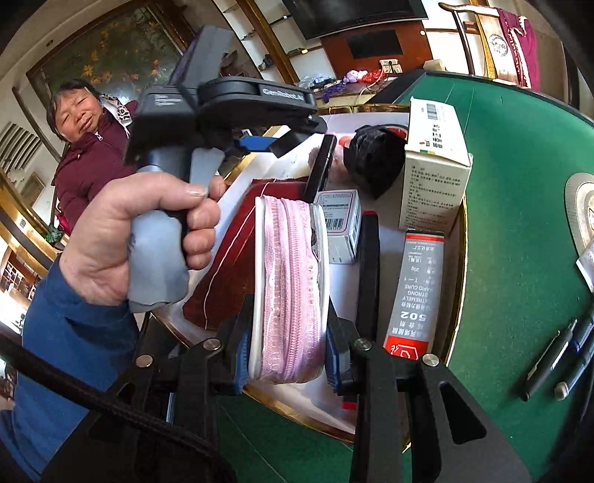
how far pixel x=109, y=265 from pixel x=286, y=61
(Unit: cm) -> around 268 cm
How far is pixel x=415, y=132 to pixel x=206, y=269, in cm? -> around 19 cm
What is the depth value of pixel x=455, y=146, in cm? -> around 9 cm
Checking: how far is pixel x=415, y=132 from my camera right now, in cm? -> around 11 cm
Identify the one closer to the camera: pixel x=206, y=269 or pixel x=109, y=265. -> pixel x=109, y=265
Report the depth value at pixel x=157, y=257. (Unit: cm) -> around 12 cm
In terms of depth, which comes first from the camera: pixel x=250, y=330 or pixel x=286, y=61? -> pixel x=250, y=330
